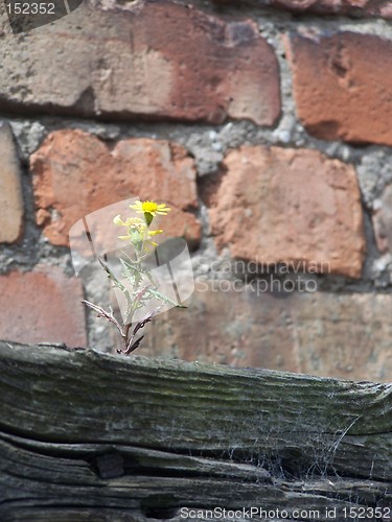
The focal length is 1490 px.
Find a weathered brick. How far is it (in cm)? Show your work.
Position in the image: (111, 180)
Opposite edges: (33, 178), (194, 184)
Span in pixels = √((194 − 33)² + (184 − 178)²) = 161 px
True span ≈ 11.6 cm
Distance from the camera = focal length × true span / span in pixels = 1490 × 11.6 / 161 = 107.4 cm
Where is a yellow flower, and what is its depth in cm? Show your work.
Position in the image: (151, 208)
Opposite edges: (130, 206), (170, 209)
Span in pixels = √((170 − 130)² + (209 − 206)²) = 40 px
True span ≈ 2.2 cm
Distance from the camera = focal length × true span / span in pixels = 1490 × 2.2 / 40 = 82.0 cm
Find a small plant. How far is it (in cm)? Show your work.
Position in the image: (135, 275)
Opposite edges: (125, 354), (143, 202)
Span in pixels = √((143 − 125)² + (354 − 202)²) = 153 px
True span ≈ 8.3 cm
Distance from the camera = focal length × true span / span in pixels = 1490 × 8.3 / 153 = 80.8 cm
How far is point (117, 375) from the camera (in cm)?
69.1
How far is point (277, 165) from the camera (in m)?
1.132
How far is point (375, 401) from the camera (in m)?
0.743
